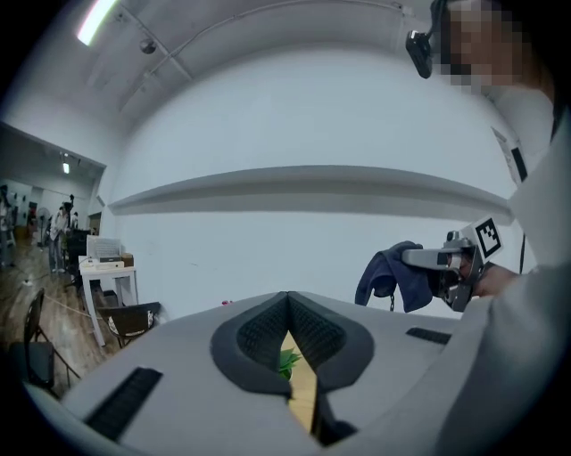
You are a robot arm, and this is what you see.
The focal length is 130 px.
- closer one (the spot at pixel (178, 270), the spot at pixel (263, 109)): The spot at pixel (263, 109)
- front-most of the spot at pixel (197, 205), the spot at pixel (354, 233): The spot at pixel (354, 233)
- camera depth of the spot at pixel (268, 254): 661 mm
